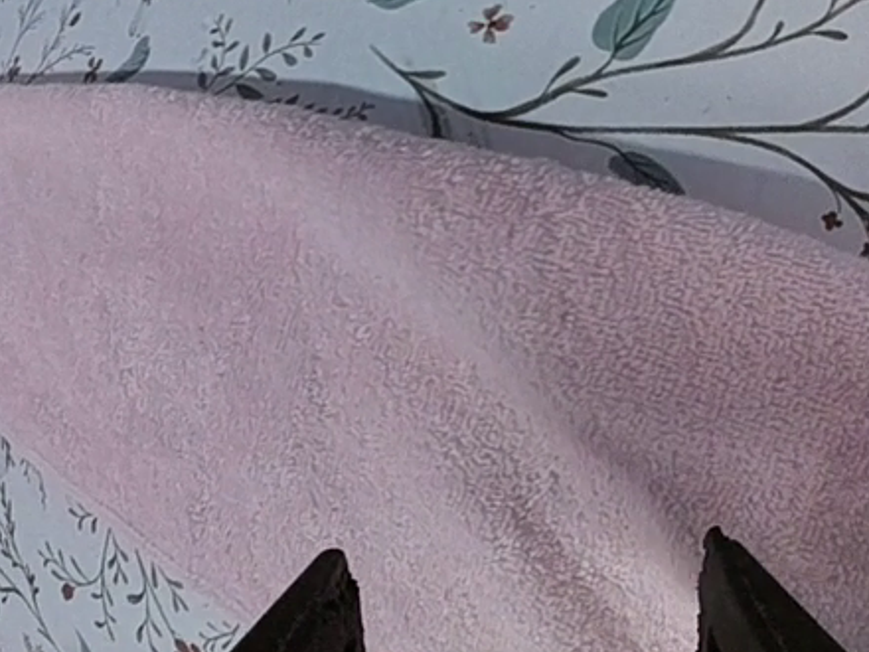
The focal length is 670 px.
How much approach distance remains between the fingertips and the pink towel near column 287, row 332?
7.6 centimeters
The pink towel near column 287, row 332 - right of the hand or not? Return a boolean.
false
